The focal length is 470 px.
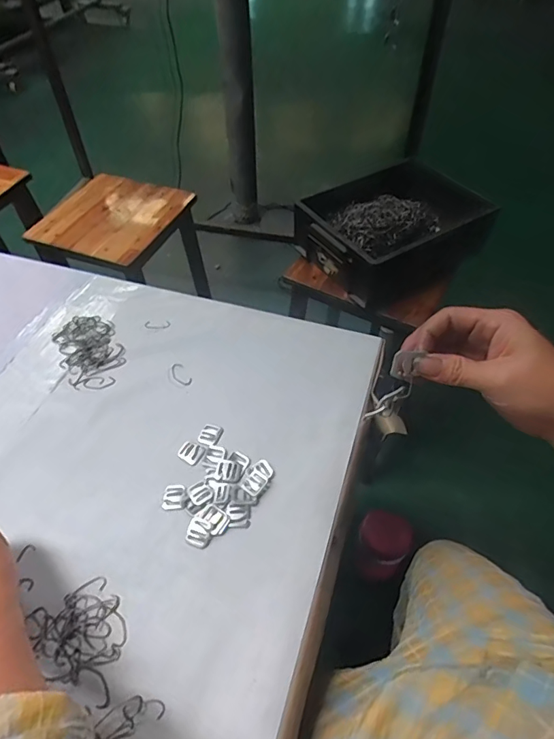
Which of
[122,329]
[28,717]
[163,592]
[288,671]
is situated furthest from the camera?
[122,329]

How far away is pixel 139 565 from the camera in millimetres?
444

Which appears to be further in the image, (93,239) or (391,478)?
(391,478)

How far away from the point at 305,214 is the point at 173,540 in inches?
25.51

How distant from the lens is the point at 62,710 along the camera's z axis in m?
0.273

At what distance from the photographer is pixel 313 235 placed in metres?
0.887

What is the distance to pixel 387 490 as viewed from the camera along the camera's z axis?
4.286ft

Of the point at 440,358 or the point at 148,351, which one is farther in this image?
the point at 148,351

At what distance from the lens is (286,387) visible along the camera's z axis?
58.1cm

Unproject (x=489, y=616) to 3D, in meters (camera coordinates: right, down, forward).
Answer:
(0.231, 0.269, 0.509)

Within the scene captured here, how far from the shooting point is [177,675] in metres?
0.387

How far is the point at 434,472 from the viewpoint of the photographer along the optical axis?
1.265 m

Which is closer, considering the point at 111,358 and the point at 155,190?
the point at 111,358

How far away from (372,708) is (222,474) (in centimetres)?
24.4

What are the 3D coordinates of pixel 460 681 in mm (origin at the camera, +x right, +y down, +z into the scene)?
(153, 260, 389)

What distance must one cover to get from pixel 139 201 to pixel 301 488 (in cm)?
86.4

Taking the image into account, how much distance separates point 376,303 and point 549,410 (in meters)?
0.584

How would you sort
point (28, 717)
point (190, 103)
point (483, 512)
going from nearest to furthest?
point (28, 717), point (483, 512), point (190, 103)

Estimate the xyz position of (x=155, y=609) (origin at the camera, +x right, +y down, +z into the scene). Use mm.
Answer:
(-109, 216, 420)

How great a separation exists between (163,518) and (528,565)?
3.735 feet

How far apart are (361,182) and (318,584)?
768mm

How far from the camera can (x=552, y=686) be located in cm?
27.3

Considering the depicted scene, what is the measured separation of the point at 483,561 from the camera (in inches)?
24.66
